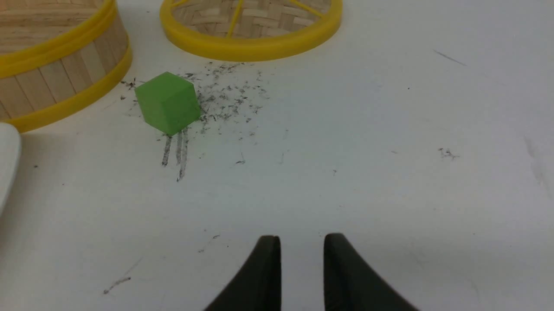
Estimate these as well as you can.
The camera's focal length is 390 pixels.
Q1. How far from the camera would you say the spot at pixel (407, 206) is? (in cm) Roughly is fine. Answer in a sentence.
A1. Relative to the camera, the spot at pixel (407, 206) sits at a depth of 26 centimeters.

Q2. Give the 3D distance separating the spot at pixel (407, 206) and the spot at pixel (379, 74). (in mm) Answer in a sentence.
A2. The straight-line distance between the spot at pixel (407, 206) and the spot at pixel (379, 74) is 165 millimeters.

